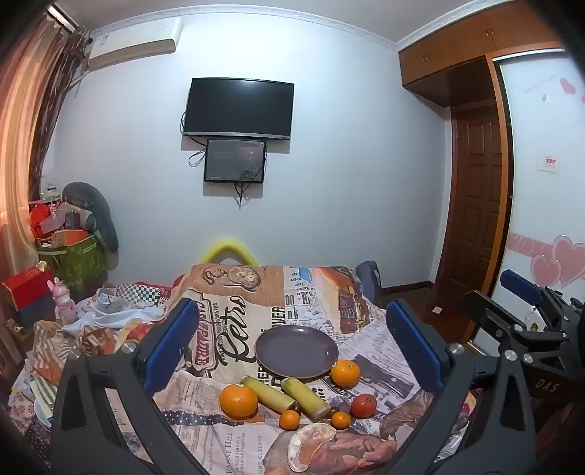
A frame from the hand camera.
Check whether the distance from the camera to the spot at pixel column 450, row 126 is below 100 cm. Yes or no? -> No.
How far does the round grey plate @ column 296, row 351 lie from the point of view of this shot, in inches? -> About 19.2 in.
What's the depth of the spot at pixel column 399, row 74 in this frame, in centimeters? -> About 156.3 cm.
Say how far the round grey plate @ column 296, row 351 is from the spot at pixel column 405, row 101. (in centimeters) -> About 218.4 cm.
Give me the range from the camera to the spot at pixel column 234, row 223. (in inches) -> About 60.2 in.
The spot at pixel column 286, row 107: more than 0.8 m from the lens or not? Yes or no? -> Yes.
